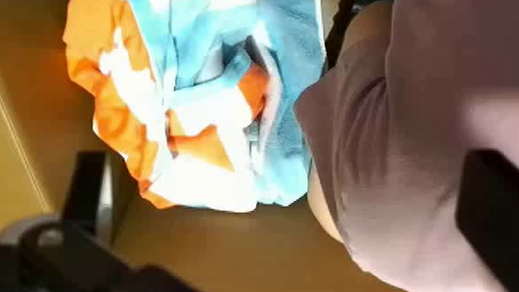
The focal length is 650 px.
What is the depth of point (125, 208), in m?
1.038
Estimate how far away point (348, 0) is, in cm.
81.3
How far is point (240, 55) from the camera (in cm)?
80.3
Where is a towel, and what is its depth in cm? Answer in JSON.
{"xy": [193, 18], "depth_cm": 77.1}
